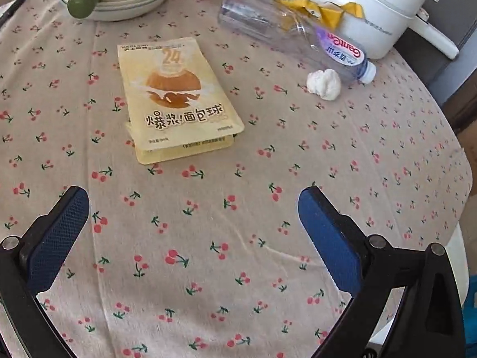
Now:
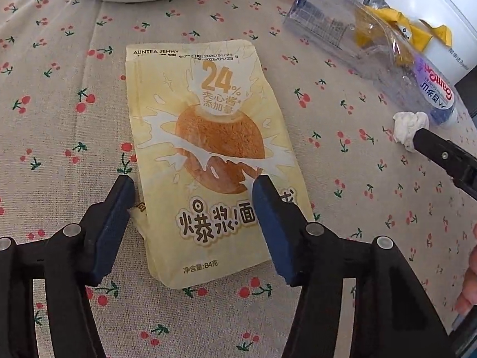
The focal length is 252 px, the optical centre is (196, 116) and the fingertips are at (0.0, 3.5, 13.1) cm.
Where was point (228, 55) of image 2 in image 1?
[178, 45]
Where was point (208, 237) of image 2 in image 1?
[162, 126]
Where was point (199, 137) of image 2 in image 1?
[159, 85]
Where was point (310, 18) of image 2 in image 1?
[238, 17]
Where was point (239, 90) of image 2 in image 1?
[184, 60]
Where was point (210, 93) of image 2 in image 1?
[167, 64]
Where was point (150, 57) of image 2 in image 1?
[131, 51]
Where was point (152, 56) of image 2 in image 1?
[133, 50]
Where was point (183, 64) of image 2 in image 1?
[151, 53]
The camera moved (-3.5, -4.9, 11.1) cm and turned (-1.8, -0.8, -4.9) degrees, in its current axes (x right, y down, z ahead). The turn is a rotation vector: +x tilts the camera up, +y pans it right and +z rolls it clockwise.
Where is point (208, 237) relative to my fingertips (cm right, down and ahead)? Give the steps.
In image 1: (162, 126)
Lens distortion: too large to triangulate
Depth by eye ~ 10.8 cm
Right of the camera ~ 0.6 cm
Down from the camera ~ 5.6 cm
From the fingertips = (right, down, depth) - fingertips = (0.6, 5.6, 10.8) - (0.0, 3.5, 13.1) = (0.6, 2.1, -2.3) cm
Between the fingers? maybe
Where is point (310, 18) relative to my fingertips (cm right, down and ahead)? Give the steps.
In image 1: (238, 17)
Lens distortion: too large to triangulate
Depth by eye ~ 19.3 cm
Right of the camera ~ 10.0 cm
Down from the camera ~ -8.6 cm
From the fingertips = (right, down, depth) - fingertips = (10.0, -8.6, 19.3) - (0.0, 3.5, 13.1) = (10.0, -12.1, 6.2) cm
Between the fingers? no
